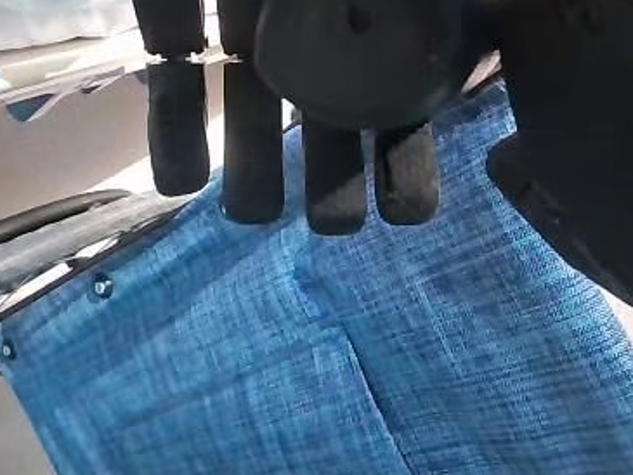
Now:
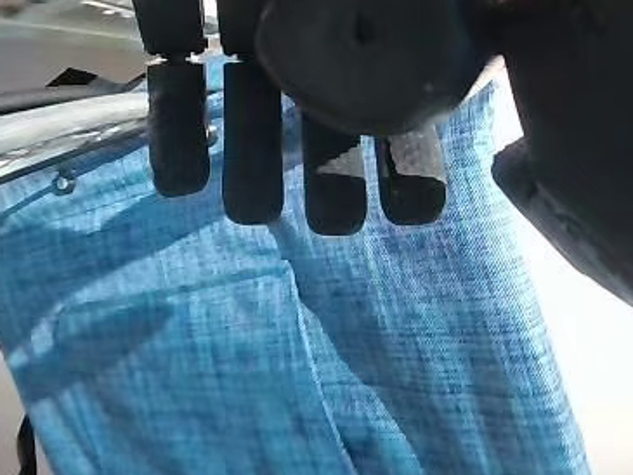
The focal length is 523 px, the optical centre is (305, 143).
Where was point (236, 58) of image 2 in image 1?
on the gripper
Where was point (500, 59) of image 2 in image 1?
on the gripper
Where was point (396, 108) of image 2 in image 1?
on the gripper
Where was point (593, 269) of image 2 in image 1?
on the gripper
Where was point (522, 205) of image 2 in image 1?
on the gripper
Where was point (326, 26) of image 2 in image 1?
on the gripper
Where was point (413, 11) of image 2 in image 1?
on the gripper
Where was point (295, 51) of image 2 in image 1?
on the gripper
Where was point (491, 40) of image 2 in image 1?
on the gripper
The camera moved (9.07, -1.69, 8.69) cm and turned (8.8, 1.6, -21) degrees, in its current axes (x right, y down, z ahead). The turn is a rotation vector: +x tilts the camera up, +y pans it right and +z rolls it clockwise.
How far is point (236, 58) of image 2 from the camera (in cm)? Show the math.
Match in image 1: it moves with the camera, so can't triangulate
Estimated depth ≈ 12.8 cm
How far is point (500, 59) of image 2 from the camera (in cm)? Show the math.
Match in image 1: it moves with the camera, so can't triangulate
Estimated depth ≈ 7.2 cm
